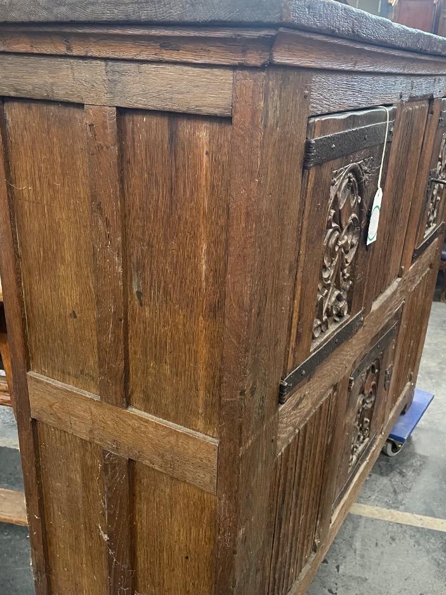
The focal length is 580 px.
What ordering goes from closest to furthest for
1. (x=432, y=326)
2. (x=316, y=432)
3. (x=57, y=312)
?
(x=57, y=312), (x=316, y=432), (x=432, y=326)

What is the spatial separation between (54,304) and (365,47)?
83cm

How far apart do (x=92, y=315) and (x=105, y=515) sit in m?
0.50

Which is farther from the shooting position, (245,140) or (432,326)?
(432,326)

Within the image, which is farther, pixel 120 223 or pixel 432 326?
pixel 432 326

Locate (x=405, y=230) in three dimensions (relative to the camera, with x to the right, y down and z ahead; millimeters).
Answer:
(652, -239, 2096)

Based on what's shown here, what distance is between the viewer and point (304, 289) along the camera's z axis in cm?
126

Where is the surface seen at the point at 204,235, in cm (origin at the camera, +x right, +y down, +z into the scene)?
(-3, -11, 102)

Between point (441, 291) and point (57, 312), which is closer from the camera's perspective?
point (57, 312)

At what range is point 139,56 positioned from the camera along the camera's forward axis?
0.96 meters

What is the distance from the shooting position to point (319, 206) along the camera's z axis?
1222 millimetres

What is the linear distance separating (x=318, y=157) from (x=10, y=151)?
0.62 meters

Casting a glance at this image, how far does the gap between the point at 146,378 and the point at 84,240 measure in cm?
31

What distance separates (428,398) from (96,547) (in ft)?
7.63

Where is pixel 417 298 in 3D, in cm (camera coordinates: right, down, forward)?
(86, 0, 260)

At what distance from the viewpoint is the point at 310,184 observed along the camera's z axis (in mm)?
1132

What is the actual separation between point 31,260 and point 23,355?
24 cm

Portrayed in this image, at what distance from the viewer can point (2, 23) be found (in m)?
1.08

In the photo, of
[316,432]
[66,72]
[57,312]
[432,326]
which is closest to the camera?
[66,72]

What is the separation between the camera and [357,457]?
2.20 metres

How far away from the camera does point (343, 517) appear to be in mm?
2132

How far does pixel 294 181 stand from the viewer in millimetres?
1049

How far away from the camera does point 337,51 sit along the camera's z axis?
1.06 m
